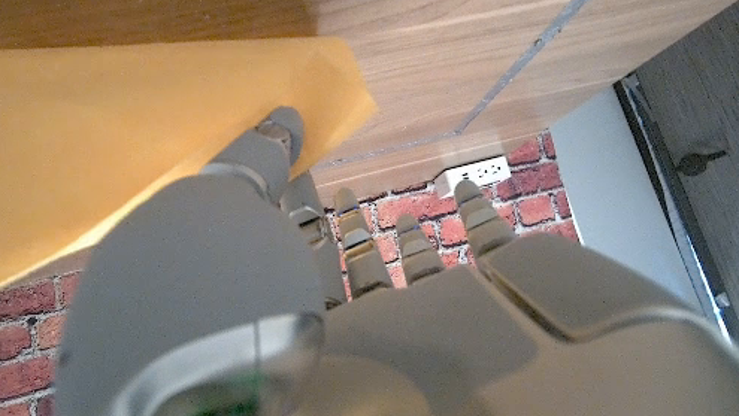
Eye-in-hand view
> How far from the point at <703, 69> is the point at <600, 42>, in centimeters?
144.6 centimeters
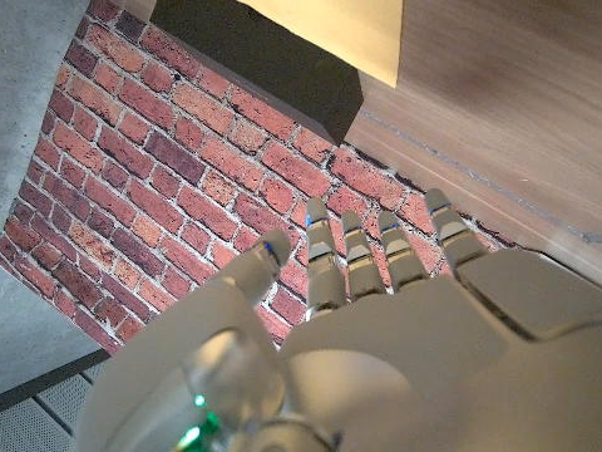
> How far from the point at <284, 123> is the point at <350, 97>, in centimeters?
42.1 centimeters
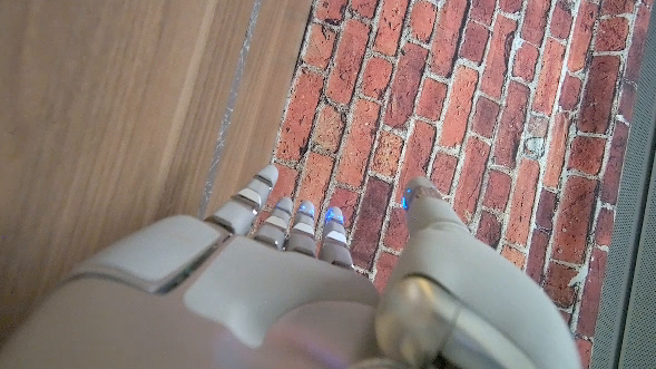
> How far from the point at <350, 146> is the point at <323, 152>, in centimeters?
5.9 centimeters
